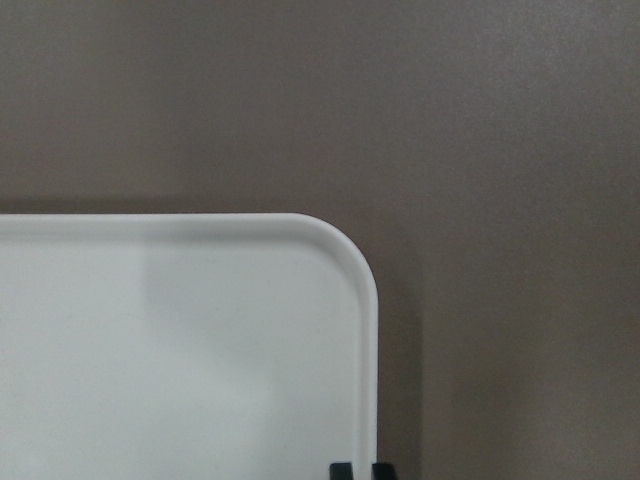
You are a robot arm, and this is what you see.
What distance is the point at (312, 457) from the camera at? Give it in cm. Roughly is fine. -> ~18 cm
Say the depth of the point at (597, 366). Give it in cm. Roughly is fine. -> ~17 cm
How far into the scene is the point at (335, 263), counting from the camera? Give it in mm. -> ~180 mm
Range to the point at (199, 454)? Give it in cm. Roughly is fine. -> ~18 cm
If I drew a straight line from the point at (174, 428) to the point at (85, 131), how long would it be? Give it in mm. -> ~134 mm
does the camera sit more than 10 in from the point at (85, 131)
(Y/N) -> N
